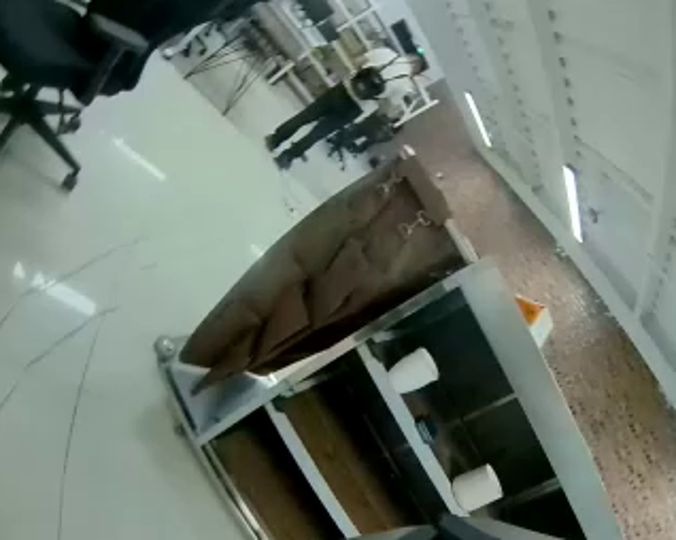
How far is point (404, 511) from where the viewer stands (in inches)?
33.70

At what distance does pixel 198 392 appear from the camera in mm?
918

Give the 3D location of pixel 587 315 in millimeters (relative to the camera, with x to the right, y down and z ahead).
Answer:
(3188, 420, 3341)

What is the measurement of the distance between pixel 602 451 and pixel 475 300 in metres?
3.603

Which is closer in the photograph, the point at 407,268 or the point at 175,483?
the point at 407,268

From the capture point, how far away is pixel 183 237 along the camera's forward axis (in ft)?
5.153

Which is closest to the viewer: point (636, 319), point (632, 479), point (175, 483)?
point (175, 483)

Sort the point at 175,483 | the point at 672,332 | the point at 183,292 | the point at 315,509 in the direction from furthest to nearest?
the point at 672,332 > the point at 183,292 > the point at 315,509 > the point at 175,483

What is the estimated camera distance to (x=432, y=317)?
39.37 inches

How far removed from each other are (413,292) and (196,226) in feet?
4.591

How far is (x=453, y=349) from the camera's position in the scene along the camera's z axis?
0.957m

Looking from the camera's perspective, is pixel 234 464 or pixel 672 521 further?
pixel 672 521

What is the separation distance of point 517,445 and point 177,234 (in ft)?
5.482

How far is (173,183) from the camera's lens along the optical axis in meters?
1.737

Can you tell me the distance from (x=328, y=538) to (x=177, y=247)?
1.343 m

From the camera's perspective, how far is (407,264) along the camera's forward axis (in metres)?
0.627

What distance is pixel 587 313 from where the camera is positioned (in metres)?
3.355

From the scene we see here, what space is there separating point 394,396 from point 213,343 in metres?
0.539

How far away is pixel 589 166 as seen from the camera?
10.206 ft

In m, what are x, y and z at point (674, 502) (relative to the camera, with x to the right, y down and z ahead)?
(3.375, 2.194, 1.489)

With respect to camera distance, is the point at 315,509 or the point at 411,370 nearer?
the point at 411,370

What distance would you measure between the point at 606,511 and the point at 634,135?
3119 millimetres

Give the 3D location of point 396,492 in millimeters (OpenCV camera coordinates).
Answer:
(164, 742, 900)
